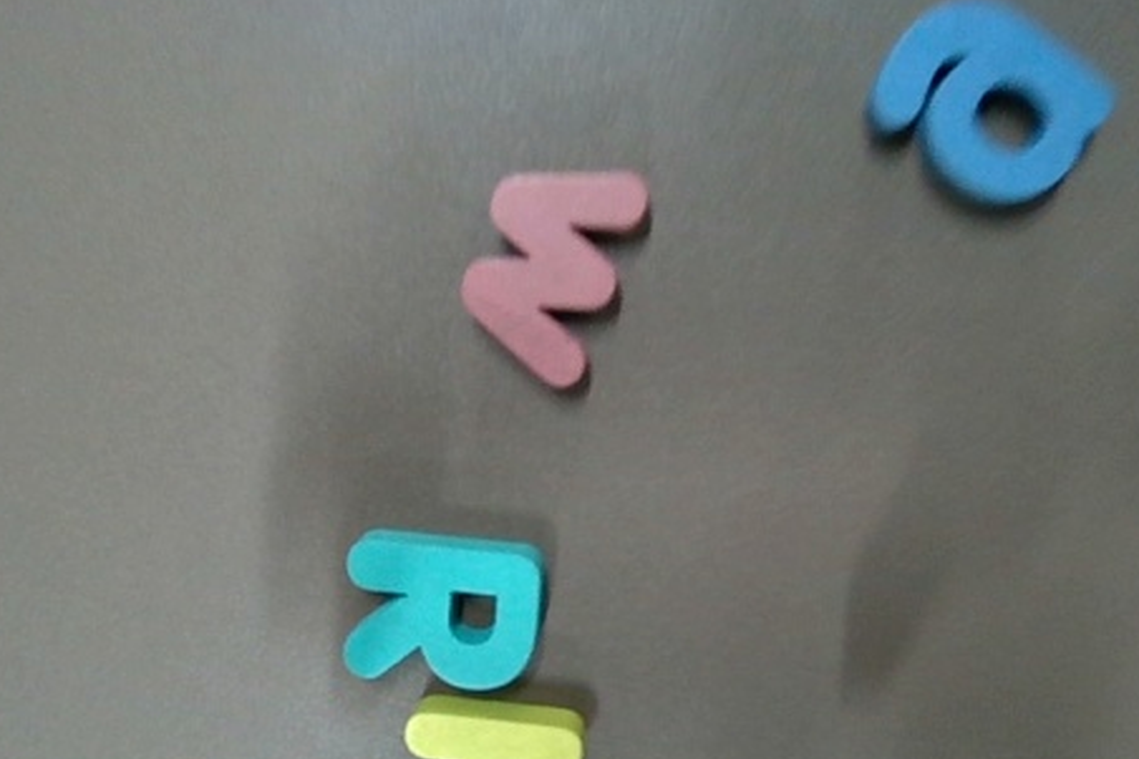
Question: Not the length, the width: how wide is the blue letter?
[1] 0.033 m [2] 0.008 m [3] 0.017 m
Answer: [1]

